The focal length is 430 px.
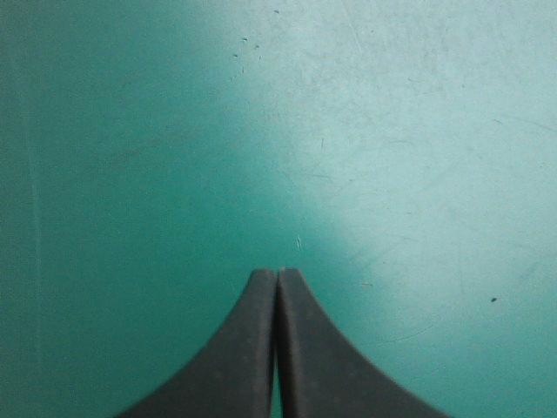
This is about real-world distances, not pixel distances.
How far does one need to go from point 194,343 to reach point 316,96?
0.186 metres

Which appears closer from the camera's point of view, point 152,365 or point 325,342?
point 325,342

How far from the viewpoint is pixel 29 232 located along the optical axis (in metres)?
0.309

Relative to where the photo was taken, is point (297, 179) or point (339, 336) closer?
point (339, 336)

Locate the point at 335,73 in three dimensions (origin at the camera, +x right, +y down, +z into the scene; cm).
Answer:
(4.2, -7.8, 29.6)

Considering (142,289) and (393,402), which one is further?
(142,289)

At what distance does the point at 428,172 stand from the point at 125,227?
20.8 centimetres

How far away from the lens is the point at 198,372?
7.0 centimetres

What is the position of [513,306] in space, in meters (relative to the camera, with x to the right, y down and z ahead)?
(0.147, 0.073, 0.268)

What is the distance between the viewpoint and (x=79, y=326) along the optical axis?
0.976 ft

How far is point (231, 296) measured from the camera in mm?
287

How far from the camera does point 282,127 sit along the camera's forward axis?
296mm

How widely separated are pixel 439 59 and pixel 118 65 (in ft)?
0.738

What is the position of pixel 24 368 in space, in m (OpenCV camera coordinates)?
(-0.172, 0.125, 0.299)

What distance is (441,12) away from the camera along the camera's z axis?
0.293 meters

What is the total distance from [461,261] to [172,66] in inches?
9.29

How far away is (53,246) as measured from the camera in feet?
1.003

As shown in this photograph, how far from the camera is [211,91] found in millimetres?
305

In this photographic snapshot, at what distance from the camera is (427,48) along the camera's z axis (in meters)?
0.291

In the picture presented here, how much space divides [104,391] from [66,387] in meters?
0.027

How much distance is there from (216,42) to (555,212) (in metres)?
0.250
